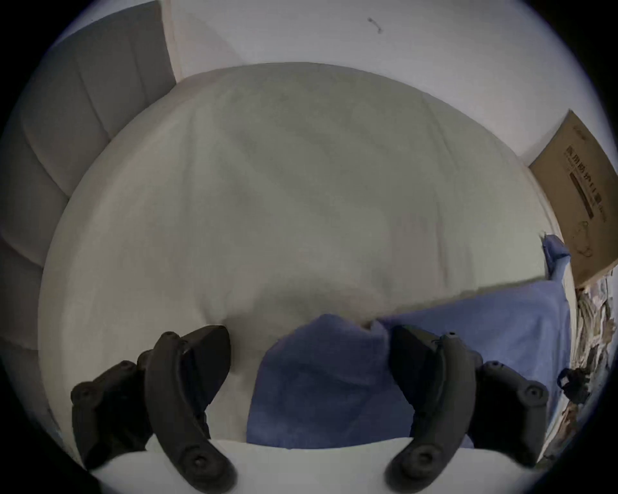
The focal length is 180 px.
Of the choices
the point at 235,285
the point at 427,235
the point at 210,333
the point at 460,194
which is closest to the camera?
the point at 210,333

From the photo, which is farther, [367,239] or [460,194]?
[460,194]

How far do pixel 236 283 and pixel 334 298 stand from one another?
57 millimetres

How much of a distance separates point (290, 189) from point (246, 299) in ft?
0.260

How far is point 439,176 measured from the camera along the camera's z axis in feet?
0.484

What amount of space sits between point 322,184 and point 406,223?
2.70 inches

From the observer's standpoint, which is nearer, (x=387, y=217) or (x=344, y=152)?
(x=387, y=217)

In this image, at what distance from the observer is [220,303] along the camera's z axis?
0.307 ft

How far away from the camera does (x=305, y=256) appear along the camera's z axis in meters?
0.107

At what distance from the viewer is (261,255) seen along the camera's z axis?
0.348 feet

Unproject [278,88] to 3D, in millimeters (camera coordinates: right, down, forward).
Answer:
(-46, -242, 207)

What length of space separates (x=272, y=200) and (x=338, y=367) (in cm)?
11.2

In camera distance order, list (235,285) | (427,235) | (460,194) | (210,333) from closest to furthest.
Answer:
(210,333) → (235,285) → (427,235) → (460,194)

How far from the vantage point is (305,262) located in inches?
4.17

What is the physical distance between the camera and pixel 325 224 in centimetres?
11.7

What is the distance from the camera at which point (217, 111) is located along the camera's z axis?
0.177 meters

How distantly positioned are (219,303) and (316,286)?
0.057 m

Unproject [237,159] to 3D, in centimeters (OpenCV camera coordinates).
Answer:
(-6.1, -7.6, 13.7)

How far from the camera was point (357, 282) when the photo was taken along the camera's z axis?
0.337 feet

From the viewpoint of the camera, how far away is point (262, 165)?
0.135m

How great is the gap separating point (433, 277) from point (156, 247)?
0.197 meters

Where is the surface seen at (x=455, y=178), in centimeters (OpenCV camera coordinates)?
(16.2, -7.7, 15.1)

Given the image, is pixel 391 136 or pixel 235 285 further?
pixel 391 136
